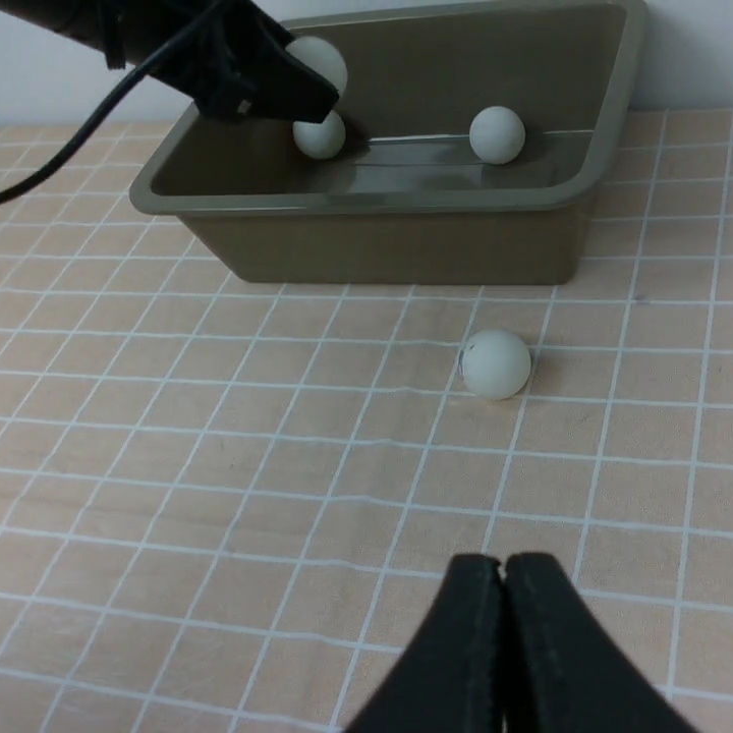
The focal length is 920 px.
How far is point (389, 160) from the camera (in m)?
0.716
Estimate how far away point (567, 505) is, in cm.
46.4
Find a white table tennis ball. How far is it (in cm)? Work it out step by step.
Position in the image: (496, 354)
Endpoints: (460, 364), (530, 364)
Size in the image = 530 - 460 = 70 px
True size ≈ 3.9 cm
Depth = focal length × true size / size in the image = 920 × 3.9 / 70 = 51.3 cm
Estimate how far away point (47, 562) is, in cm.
51.8
